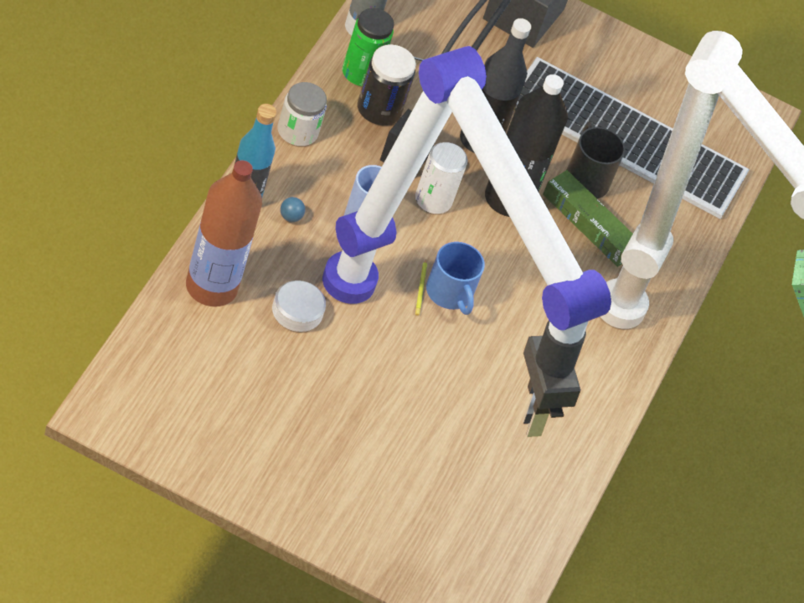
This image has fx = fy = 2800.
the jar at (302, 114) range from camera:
477 centimeters
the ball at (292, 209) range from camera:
470 centimeters
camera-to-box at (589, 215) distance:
483 centimeters
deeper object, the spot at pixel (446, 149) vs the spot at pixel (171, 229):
the spot at pixel (171, 229)
